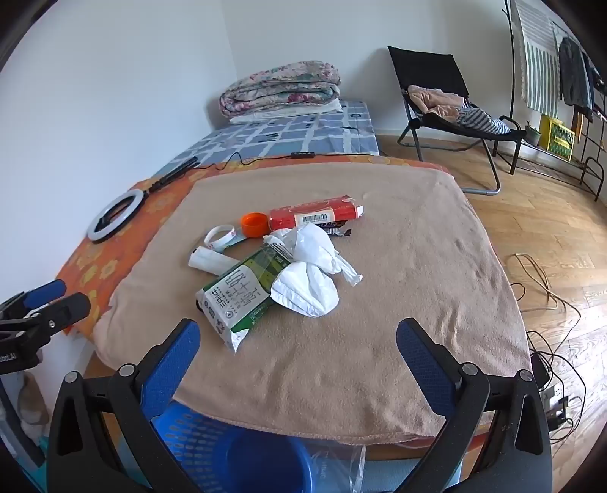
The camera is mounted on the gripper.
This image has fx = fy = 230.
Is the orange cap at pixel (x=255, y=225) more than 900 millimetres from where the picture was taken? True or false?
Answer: false
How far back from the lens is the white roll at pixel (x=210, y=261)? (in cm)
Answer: roughly 34.3 centimetres
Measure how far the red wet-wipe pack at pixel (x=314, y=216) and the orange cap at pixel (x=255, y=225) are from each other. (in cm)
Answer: roughly 11.2 centimetres
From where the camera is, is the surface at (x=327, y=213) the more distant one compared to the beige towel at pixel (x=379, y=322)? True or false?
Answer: true
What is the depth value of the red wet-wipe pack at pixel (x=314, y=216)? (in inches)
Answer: roughly 13.6 inches
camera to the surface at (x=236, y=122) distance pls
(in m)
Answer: roughly 1.250 metres
